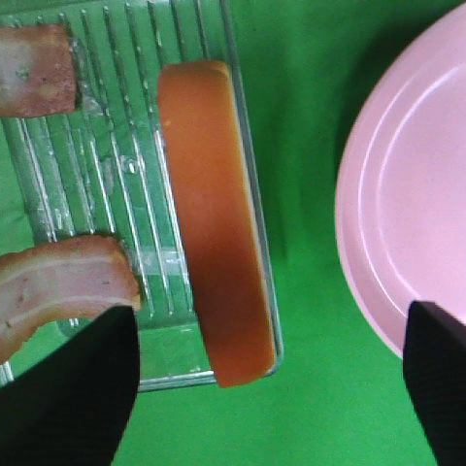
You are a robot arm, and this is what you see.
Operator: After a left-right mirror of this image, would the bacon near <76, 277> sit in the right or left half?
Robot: right
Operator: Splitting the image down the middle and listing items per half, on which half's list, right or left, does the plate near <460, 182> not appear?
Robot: left
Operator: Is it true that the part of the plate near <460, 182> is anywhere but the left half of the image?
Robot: yes
